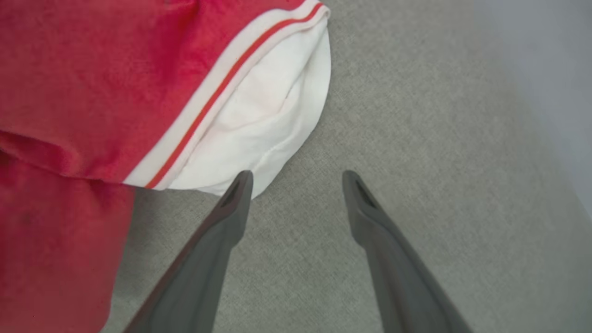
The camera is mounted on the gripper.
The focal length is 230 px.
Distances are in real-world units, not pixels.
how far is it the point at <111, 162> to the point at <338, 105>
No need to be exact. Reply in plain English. Estimated: 13 cm.
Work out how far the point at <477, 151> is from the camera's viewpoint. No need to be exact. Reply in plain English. 18 cm or so.
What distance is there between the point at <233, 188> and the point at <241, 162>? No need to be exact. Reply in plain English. Best guess: 4 cm.
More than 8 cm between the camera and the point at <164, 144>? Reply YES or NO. YES
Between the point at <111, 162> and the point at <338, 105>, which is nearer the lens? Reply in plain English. The nearer one is the point at <111, 162>.
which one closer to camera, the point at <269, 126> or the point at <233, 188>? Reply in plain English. The nearer one is the point at <233, 188>.
